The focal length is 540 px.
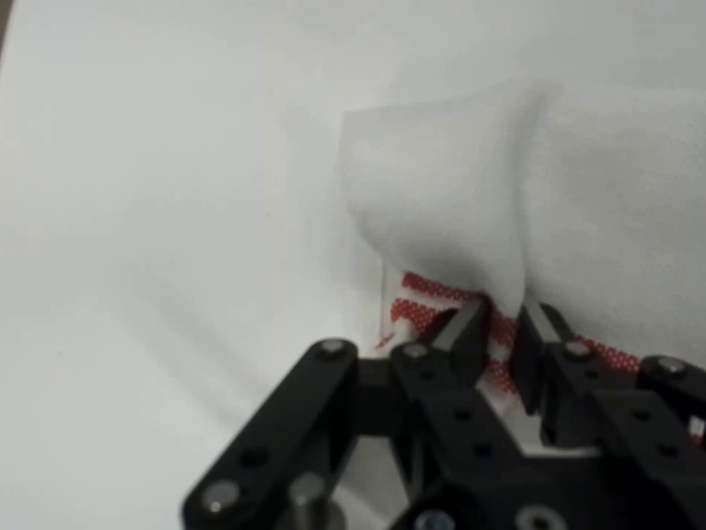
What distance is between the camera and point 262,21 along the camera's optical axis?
7.25 inches

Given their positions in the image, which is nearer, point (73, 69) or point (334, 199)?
point (334, 199)

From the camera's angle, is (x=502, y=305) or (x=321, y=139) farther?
(x=321, y=139)

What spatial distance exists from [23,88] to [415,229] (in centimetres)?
17.1

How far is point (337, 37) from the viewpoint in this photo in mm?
176

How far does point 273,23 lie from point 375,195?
0.072 meters

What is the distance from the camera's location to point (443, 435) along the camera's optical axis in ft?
0.299

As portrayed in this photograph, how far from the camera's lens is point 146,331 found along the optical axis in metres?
0.225

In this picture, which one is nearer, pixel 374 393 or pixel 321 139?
pixel 374 393

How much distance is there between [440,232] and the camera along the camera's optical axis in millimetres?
156

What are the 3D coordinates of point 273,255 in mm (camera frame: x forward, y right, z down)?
(200, -29, -4)

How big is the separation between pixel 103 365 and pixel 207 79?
0.128 meters

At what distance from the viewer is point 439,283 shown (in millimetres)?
169

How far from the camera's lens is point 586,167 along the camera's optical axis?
0.149 meters

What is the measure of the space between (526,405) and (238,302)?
13.4 centimetres

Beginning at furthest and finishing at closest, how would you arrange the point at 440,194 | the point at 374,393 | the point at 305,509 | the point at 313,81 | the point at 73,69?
1. the point at 73,69
2. the point at 313,81
3. the point at 440,194
4. the point at 374,393
5. the point at 305,509

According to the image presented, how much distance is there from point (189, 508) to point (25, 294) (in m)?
0.200

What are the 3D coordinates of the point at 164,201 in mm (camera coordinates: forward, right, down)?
(210, -71, -24)

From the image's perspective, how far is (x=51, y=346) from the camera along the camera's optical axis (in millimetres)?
244

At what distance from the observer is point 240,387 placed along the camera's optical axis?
21.6 cm

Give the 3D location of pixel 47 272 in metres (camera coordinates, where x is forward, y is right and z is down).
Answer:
(0.236, -0.127, 0.003)

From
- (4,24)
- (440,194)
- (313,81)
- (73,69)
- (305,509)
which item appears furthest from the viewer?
(4,24)

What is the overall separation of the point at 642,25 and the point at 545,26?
0.026 meters
